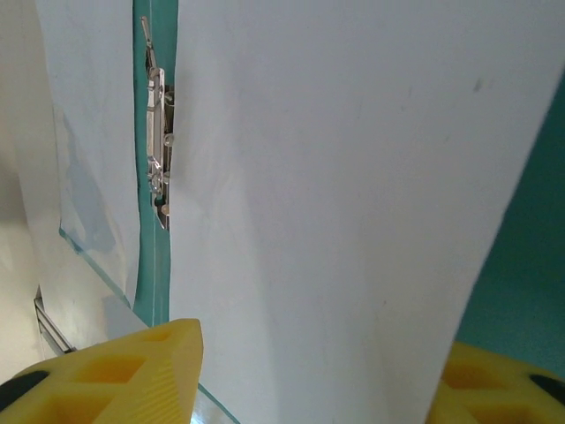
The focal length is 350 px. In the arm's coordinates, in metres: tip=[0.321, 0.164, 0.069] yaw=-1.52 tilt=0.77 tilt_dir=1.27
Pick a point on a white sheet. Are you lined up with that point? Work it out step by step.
White sheet: pixel (335, 177)
Spot straight below the gripper: (383, 275)
Gap right in the image ≈ -0.023 m
Gap up in the image ≈ 0.035 m
Image right, in the arm's axes = (cos(yaw), sin(yaw)) = (cos(-1.52), sin(-1.52)) = (0.051, -0.999)
Image up, in the arm's axes = (-sin(yaw), cos(yaw)) = (0.999, 0.051)
Move = gap right · image right + gap up · image up = -0.023 · (0.051, -0.999) + 0.035 · (0.999, 0.051) = (0.034, 0.025) m
Goal = tip + move = (0.321, 0.164) + (0.034, 0.025) = (0.355, 0.189) m
Distance to move = √(0.034² + 0.025²) = 0.042 m
Lined up (within 0.02 m)? 0.042 ≥ 0.02, so no
